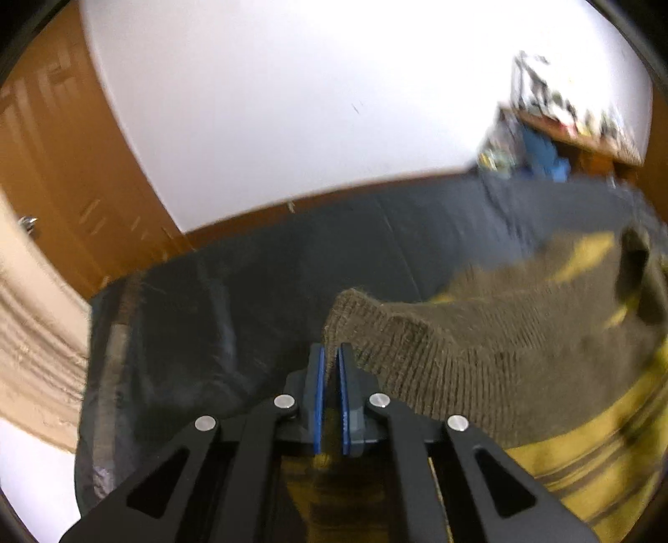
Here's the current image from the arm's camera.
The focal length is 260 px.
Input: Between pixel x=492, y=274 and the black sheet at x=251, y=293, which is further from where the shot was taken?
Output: the black sheet at x=251, y=293
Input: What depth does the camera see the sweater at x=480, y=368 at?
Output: about 4.9 in
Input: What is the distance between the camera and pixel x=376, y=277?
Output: about 8.7 in
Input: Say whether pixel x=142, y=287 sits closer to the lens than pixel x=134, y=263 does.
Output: yes
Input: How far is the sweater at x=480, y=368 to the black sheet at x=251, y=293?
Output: about 7.8 in
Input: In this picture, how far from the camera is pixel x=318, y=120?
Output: about 43.8 in
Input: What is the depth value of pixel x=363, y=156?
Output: about 51.1 in
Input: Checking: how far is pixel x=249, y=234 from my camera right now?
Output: about 11.4 in
